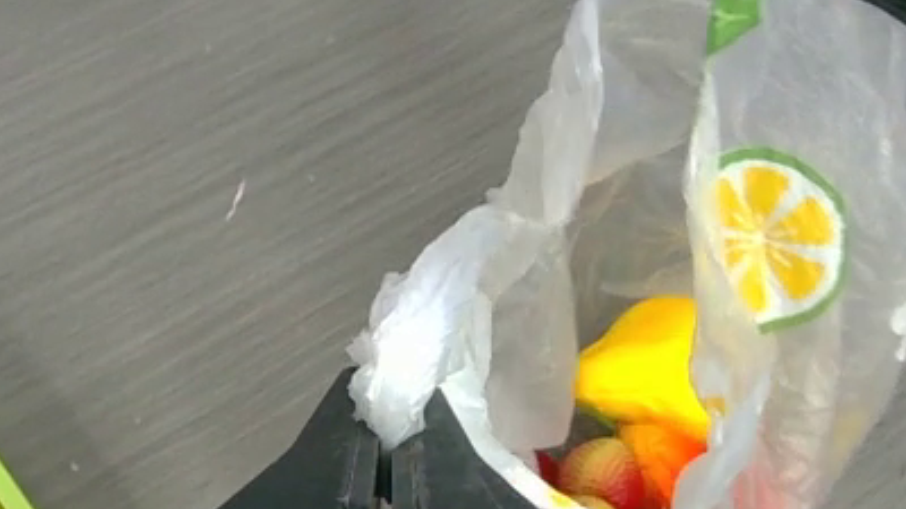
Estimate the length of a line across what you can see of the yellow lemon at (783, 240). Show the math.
True size ≈ 5.7 cm
Endpoints: (776, 152), (790, 323)
Size in pixels = √((790 − 776)² + (323 − 152)²) = 172 px
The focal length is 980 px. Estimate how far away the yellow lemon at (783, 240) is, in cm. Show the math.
Distance = focal length × true size ÷ size in pixels = 980 × 5.7 ÷ 172 = 32.5 cm
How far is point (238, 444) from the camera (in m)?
0.483
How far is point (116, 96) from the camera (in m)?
0.543
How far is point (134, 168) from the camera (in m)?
0.528
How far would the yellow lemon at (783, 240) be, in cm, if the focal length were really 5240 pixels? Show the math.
Distance = focal length × true size ÷ size in pixels = 5240 × 5.7 ÷ 172 = 173.7 cm
